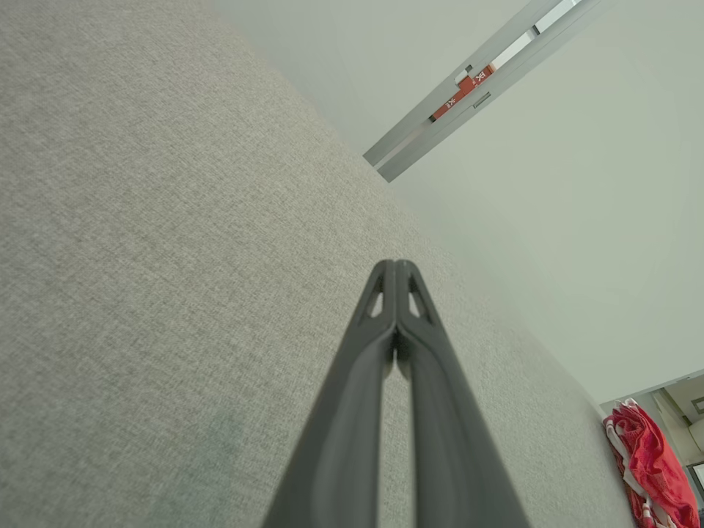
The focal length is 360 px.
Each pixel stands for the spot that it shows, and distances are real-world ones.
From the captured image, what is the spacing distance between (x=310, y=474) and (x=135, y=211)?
6.56 inches

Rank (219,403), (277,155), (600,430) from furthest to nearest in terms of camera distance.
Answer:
(600,430), (277,155), (219,403)

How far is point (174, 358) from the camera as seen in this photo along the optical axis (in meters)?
0.156

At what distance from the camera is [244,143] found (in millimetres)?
255

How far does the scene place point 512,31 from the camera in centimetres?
52.4

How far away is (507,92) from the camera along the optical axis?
583 mm

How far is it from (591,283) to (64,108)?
0.928 metres

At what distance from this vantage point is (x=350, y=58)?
0.596m

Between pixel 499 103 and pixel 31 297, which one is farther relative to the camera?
pixel 499 103

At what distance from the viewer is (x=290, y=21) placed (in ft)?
1.903

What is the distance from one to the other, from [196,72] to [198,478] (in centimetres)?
25.8

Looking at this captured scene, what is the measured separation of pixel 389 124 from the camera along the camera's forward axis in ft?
2.152

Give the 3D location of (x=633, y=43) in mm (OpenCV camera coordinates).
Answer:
(444, -349, 498)

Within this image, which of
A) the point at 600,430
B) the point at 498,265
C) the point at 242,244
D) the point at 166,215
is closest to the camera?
the point at 166,215

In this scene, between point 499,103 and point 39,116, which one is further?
point 499,103

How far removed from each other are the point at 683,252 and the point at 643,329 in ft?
0.783

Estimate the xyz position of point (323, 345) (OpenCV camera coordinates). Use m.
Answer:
(-0.016, 0.047, 0.210)

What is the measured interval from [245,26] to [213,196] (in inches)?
21.24

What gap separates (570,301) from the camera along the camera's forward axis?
32.20 inches

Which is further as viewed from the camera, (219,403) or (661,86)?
(661,86)

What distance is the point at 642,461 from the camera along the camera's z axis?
41.9 cm

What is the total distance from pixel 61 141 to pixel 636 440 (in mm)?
656

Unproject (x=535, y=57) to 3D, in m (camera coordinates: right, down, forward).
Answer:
(0.300, -0.339, 0.541)
